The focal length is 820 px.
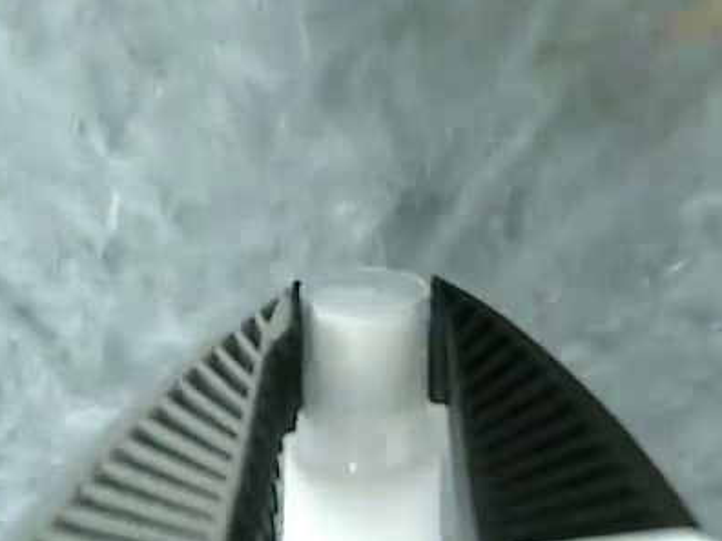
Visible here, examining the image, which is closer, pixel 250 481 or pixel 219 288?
pixel 250 481

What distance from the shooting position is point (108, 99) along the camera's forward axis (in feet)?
0.56

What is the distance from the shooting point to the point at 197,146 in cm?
17.0

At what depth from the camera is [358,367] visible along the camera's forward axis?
0.13 m

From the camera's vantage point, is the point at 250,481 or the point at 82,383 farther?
the point at 82,383

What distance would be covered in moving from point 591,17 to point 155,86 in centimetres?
8.9

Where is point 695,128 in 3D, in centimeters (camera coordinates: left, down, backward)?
(-6.8, -2.9, -16.2)

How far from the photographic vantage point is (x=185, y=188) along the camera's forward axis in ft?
0.57

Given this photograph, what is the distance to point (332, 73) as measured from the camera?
165 millimetres

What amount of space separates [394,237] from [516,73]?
0.04 meters

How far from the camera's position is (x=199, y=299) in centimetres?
17.9

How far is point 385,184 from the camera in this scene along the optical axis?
0.17 meters

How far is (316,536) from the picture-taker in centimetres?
13.6

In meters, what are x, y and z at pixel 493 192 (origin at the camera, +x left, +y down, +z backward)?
(-0.027, -0.016, -0.168)

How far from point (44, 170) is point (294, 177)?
0.05 meters

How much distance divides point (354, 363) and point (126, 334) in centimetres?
7.4

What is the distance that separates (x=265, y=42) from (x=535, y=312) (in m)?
0.08

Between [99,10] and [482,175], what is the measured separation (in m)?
0.08

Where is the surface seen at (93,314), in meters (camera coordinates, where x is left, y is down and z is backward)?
(0.057, 0.009, -0.181)

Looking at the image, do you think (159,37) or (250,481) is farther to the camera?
(159,37)

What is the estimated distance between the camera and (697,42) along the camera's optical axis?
15.8 cm
